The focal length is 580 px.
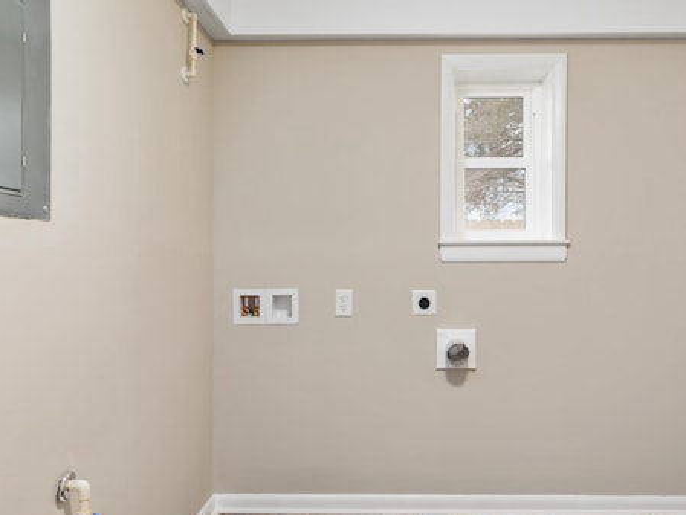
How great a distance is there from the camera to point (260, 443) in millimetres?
2757

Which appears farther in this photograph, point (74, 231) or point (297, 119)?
point (297, 119)

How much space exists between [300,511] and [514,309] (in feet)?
4.54

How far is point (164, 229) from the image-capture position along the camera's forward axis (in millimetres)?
2212

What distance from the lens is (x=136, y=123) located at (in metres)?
1.98

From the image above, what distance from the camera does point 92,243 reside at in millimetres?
1693

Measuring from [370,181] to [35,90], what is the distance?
1.56 meters

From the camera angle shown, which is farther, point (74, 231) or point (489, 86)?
point (489, 86)

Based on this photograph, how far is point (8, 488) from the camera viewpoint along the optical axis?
51.9 inches

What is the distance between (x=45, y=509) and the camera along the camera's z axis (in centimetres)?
146

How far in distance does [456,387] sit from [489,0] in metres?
1.78

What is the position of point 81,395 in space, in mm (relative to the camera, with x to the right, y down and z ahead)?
(-708, 376, 1624)

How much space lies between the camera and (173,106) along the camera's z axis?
7.56 feet

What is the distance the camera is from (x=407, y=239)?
107 inches

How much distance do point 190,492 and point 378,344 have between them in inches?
40.4

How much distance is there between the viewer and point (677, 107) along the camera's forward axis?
259 centimetres

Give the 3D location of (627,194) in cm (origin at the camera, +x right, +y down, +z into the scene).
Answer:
(133, -29, 261)

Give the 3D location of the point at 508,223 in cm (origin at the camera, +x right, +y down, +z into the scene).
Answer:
(83, -17, 285)

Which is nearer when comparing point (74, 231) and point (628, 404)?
point (74, 231)

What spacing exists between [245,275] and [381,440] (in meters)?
1.01

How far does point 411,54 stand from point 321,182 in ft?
2.41
